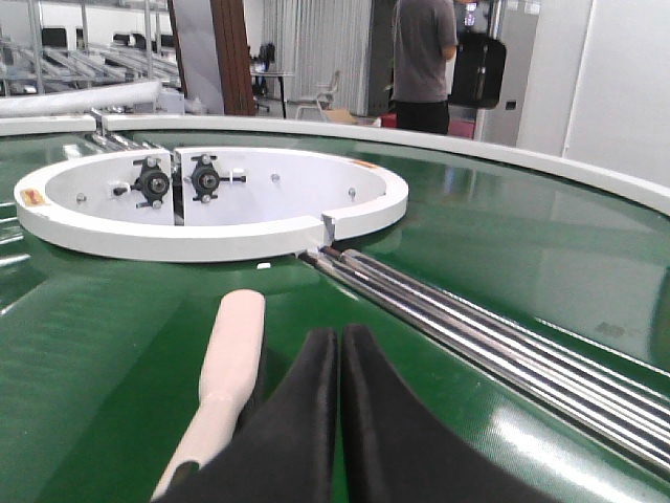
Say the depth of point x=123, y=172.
About 1007 millimeters.
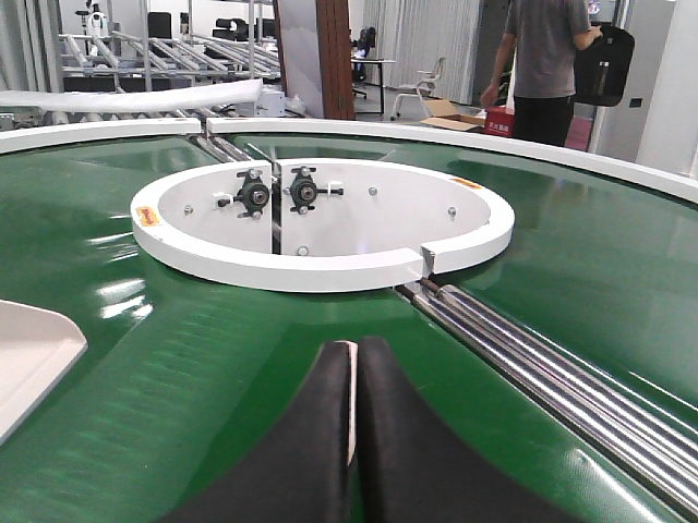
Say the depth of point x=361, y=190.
About 1197 millimeters.
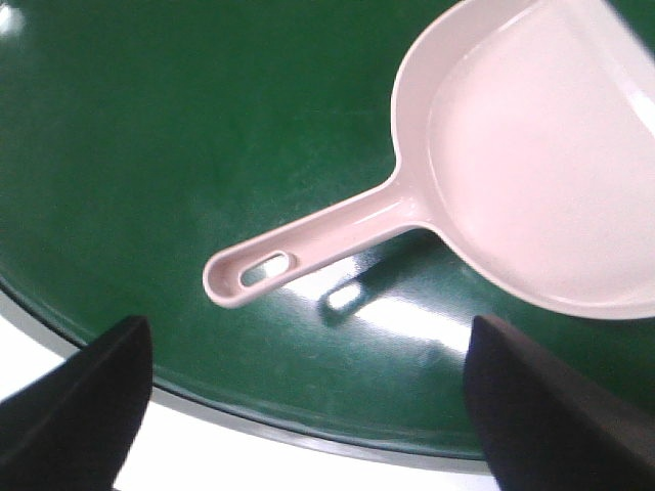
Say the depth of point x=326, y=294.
About 350 millimeters.
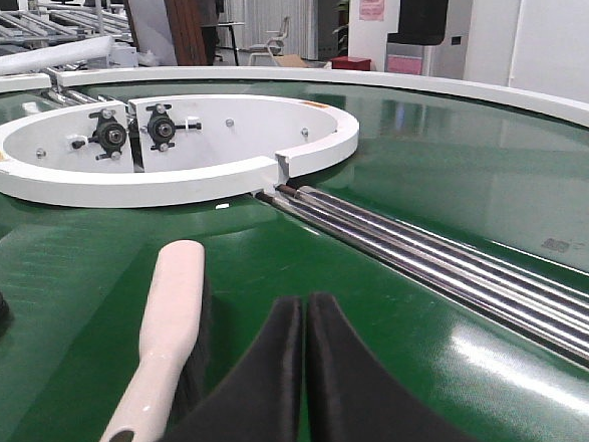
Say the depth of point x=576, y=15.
About 2906 millimeters.
